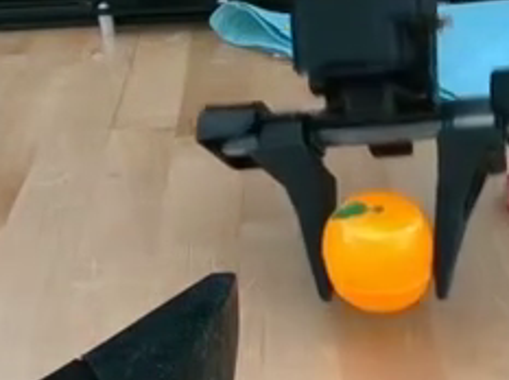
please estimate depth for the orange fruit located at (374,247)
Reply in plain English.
The camera is separated from the orange fruit located at (374,247) by 30.9 cm.
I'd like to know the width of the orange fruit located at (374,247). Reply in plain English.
The orange fruit located at (374,247) is approximately 4.9 cm in width.
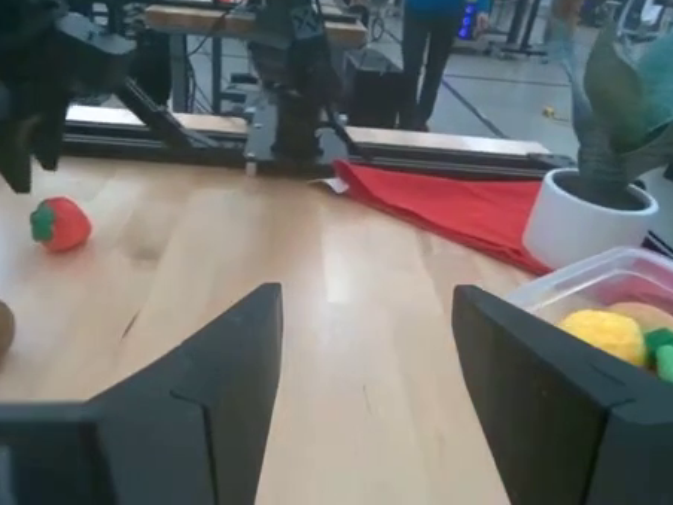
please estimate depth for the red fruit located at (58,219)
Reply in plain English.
The camera is separated from the red fruit located at (58,219) by 39.6 cm.
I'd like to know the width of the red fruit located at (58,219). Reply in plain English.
The red fruit located at (58,219) is approximately 4.5 cm in width.
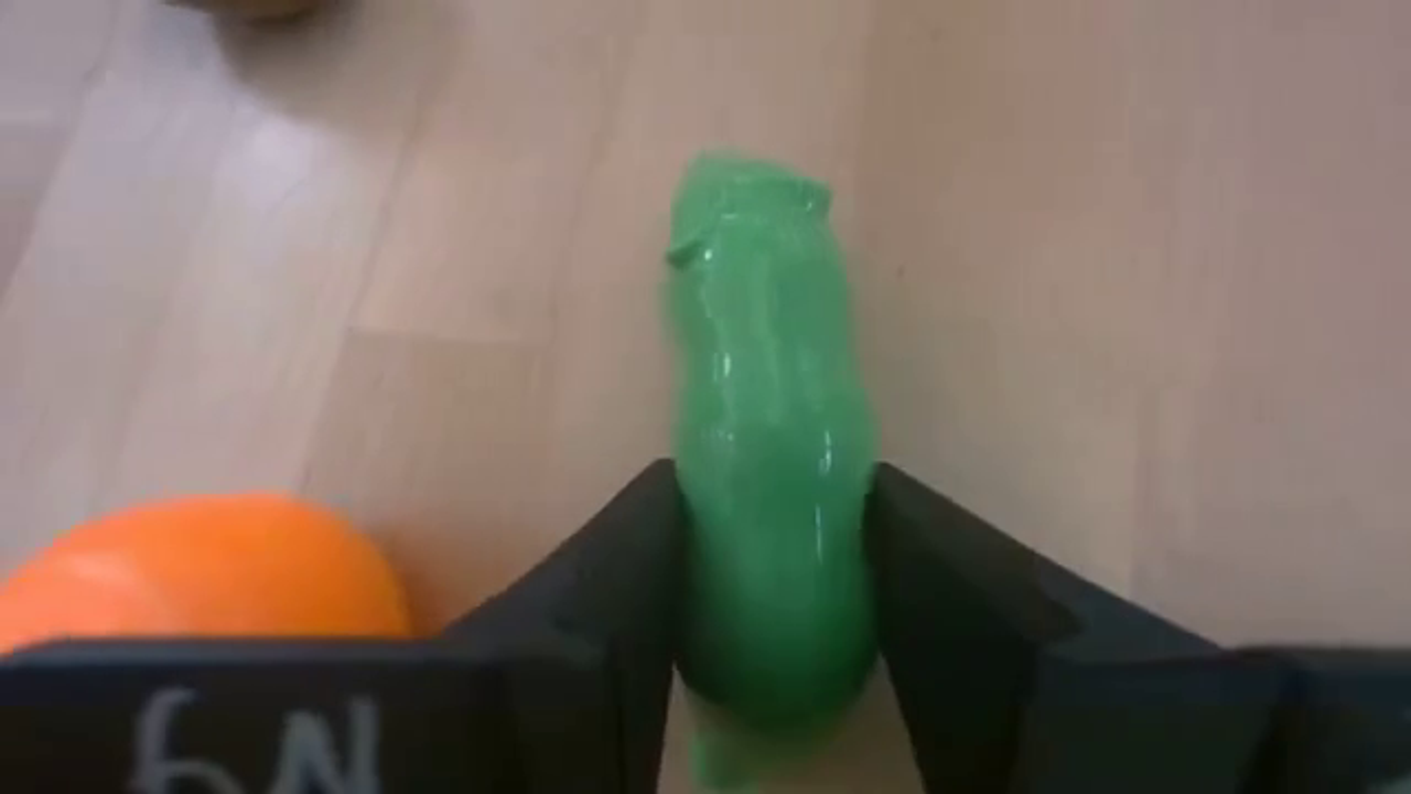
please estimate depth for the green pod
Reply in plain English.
The camera is separated from the green pod by 9.5 cm.
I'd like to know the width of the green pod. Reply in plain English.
The green pod is approximately 2.7 cm in width.
